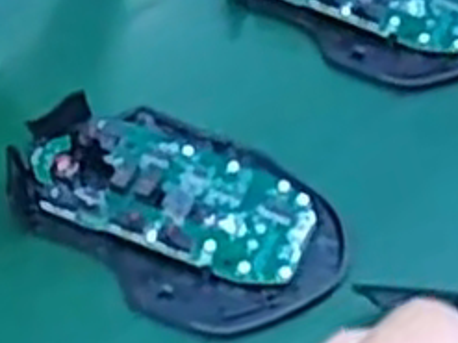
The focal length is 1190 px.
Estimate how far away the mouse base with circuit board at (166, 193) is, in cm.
41.4
